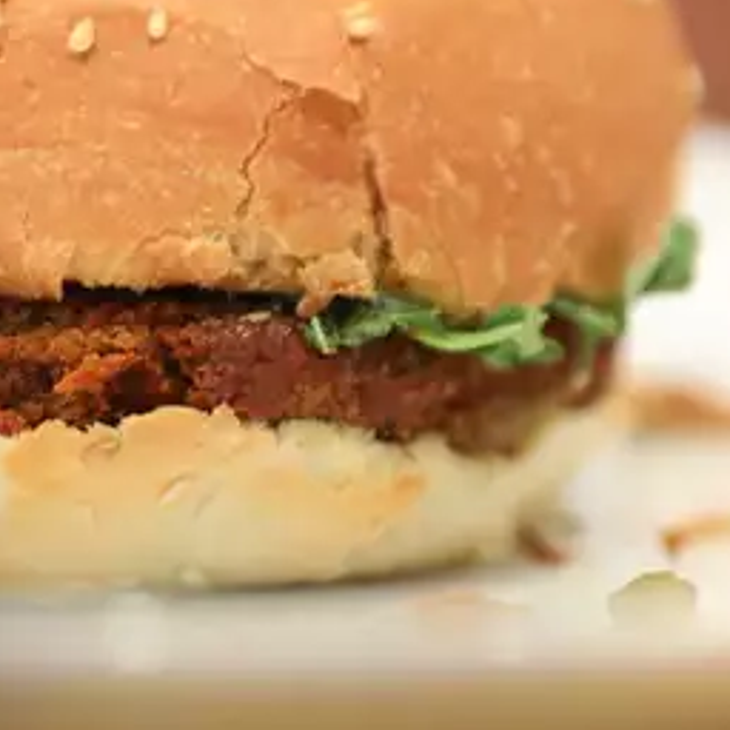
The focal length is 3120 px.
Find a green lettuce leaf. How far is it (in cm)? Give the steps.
Position in the image: (511, 320)
Edge pixels: (312, 346), (694, 280)
Size in pixels = sqrt((694 - 312)^2 + (346 - 280)^2) = 388 px
Actual size ≈ 3.5 cm
Depth = focal length * actual size / size in pixels = 3120 * 3.5 / 388 = 28.1 cm
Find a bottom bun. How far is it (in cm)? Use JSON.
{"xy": [78, 494], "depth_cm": 27.4}
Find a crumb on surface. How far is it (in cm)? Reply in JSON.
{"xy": [697, 412], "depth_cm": 35.3}
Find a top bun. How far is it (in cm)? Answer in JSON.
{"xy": [126, 69], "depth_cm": 27.1}
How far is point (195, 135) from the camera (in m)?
0.269
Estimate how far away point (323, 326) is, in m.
0.273
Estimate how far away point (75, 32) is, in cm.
27.1
